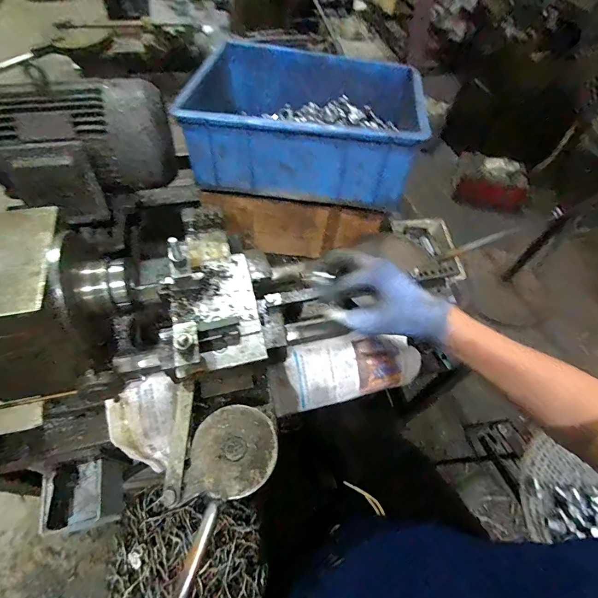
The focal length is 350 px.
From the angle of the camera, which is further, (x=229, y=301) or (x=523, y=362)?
(x=229, y=301)

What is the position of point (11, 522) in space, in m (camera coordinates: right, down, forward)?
(-0.952, 0.740, 1.147)

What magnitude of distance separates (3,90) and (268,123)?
0.453 meters

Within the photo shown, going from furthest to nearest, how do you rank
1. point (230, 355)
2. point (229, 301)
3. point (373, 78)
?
1. point (373, 78)
2. point (229, 301)
3. point (230, 355)

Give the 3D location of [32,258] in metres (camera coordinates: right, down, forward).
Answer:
(-0.294, -0.045, 0.383)

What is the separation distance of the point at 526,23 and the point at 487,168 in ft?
2.456

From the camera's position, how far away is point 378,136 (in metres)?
0.519

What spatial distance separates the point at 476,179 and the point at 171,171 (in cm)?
184.4

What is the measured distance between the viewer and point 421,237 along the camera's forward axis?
0.821m

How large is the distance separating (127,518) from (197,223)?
3.215ft

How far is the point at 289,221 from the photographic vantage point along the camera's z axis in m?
0.694

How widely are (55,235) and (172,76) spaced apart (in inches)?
36.08

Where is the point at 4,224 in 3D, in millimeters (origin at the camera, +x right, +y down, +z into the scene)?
(-340, -87, 401)

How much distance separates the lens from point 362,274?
360 millimetres

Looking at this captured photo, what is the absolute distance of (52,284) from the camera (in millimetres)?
376

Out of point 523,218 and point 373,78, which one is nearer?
point 373,78

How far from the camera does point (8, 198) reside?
633mm

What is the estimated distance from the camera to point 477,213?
203.3 centimetres

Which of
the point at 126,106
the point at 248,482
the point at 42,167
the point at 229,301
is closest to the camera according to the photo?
the point at 248,482

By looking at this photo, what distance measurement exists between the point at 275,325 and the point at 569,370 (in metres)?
0.358

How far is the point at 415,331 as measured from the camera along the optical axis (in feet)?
1.127

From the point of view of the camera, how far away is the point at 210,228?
619 millimetres
